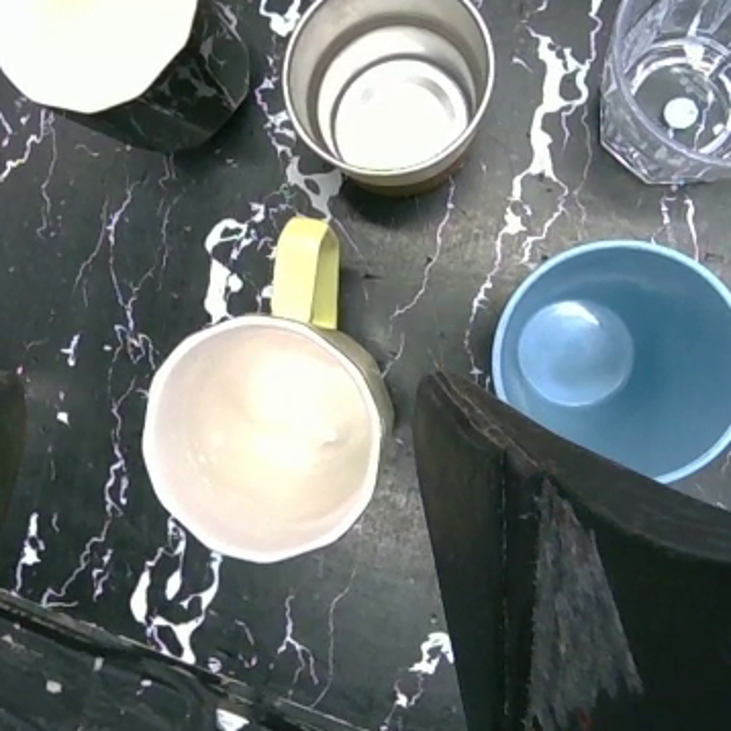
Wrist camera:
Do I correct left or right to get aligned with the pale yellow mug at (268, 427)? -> Right
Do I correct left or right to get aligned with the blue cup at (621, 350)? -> Right
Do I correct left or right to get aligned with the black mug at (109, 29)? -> Left
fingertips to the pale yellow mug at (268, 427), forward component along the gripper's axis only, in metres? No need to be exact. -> 0.08 metres
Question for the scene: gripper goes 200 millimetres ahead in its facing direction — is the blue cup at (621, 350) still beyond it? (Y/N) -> N
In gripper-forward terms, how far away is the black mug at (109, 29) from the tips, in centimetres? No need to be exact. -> 18 centimetres
